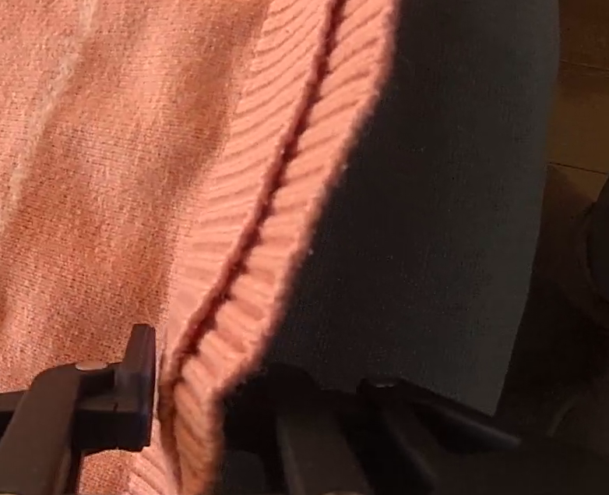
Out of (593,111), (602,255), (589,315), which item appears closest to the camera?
(602,255)

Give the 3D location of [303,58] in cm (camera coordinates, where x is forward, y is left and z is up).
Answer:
(12.1, -0.1, 4.0)

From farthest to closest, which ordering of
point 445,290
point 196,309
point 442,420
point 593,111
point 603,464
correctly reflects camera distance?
point 593,111, point 445,290, point 196,309, point 442,420, point 603,464

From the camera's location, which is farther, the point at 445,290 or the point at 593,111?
the point at 593,111

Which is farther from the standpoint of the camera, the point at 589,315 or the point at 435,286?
the point at 589,315

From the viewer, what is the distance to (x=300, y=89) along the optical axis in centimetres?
11.6

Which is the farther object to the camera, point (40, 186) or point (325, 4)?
point (40, 186)

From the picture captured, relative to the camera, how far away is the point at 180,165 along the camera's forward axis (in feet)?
0.593

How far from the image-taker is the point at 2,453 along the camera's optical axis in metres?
0.067

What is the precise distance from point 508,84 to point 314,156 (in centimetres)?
9.0

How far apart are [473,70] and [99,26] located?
5.38 inches

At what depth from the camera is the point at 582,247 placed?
42.2 centimetres

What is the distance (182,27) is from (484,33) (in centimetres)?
10.3

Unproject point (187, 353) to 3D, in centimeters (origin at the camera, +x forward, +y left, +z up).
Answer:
(11.2, 2.3, -2.1)

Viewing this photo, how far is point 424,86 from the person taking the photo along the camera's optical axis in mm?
171

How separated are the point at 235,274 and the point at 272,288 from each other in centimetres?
1.4

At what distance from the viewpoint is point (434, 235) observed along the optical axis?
163 millimetres

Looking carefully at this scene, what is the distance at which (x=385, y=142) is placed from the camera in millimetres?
170

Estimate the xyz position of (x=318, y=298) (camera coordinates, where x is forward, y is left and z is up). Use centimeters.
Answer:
(16.5, -0.4, -1.5)

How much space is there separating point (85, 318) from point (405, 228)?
10.4 cm

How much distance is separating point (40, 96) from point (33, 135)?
1.6 cm

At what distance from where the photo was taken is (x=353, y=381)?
0.159m

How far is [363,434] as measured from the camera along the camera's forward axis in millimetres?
95
